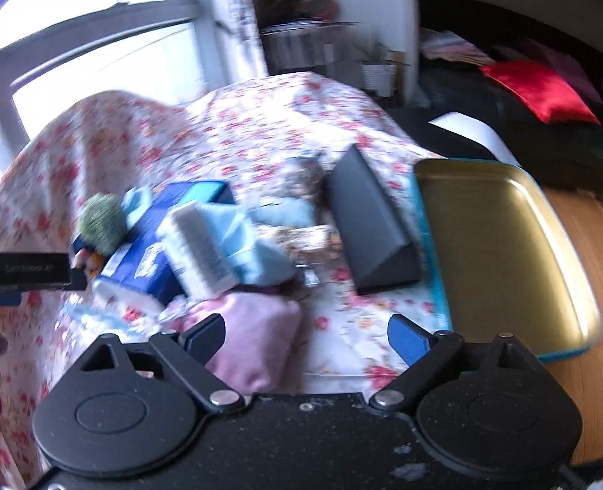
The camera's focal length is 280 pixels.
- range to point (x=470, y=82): 78 centimetres
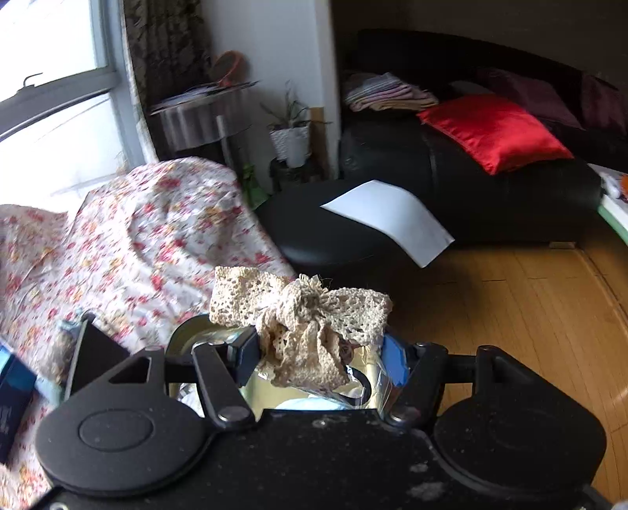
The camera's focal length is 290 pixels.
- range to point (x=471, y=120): 75 centimetres
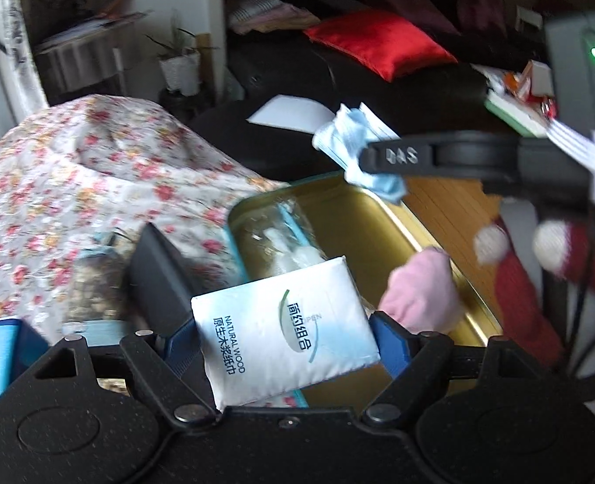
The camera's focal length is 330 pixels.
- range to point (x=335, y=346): 12 centimetres
